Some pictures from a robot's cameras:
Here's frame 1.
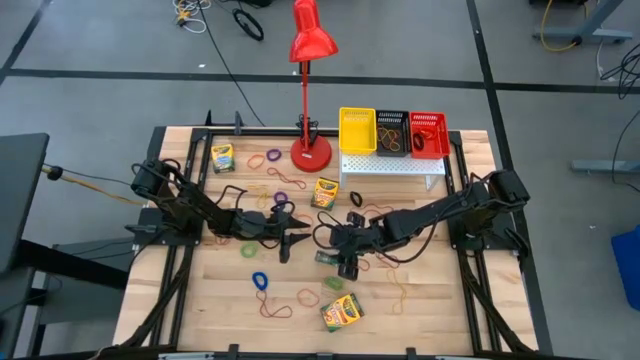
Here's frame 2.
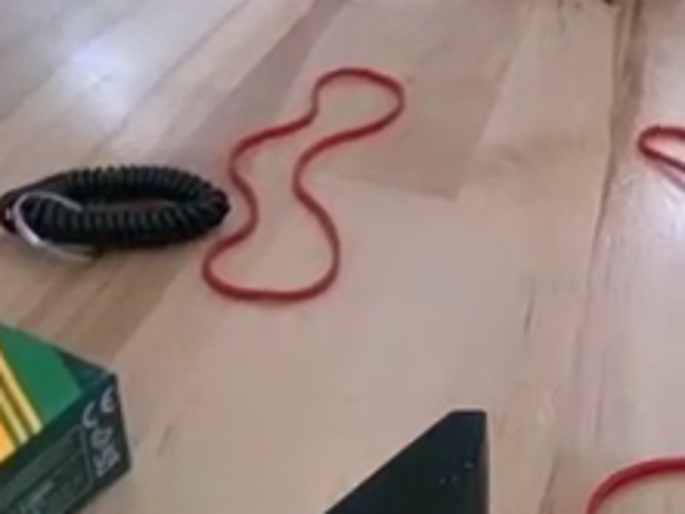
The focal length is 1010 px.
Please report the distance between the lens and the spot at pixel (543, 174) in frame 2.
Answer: 338mm.
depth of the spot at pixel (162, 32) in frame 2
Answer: 419mm.
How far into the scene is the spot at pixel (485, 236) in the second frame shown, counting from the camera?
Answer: 306mm.
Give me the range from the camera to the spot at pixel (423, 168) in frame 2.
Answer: 339mm.
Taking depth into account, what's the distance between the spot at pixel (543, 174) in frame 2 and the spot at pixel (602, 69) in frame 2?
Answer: 100mm.
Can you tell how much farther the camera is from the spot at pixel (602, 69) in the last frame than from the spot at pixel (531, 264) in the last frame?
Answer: 118mm.
